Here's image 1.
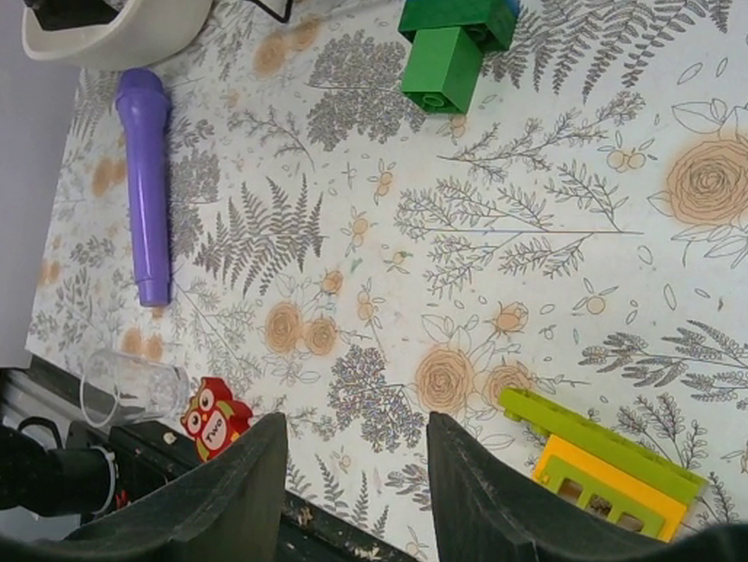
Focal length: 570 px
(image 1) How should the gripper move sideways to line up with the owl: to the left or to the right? Left
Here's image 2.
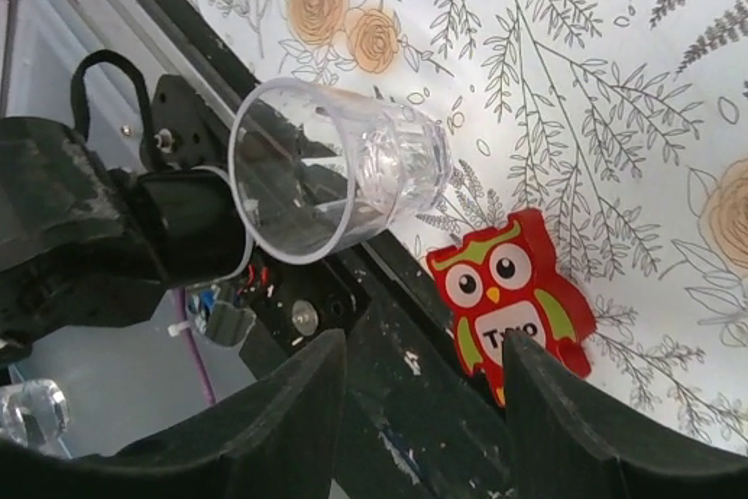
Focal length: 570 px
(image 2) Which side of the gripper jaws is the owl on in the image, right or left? Right
